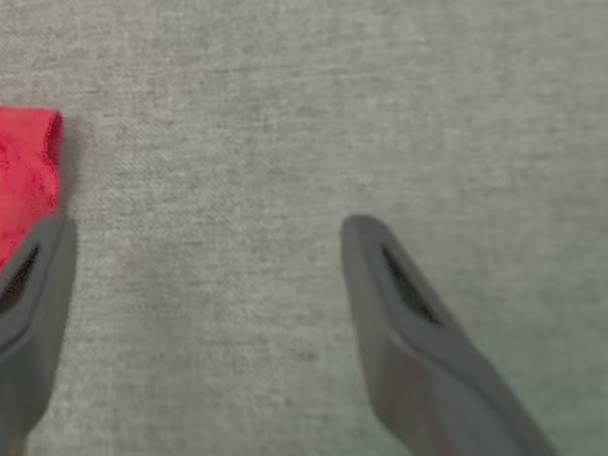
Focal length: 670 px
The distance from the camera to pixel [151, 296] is thirteen centimetres.
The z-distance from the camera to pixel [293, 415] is twelve centimetres.
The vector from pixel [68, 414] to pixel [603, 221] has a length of ten centimetres.
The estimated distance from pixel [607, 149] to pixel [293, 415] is eight centimetres.
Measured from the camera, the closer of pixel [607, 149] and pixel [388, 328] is pixel [388, 328].
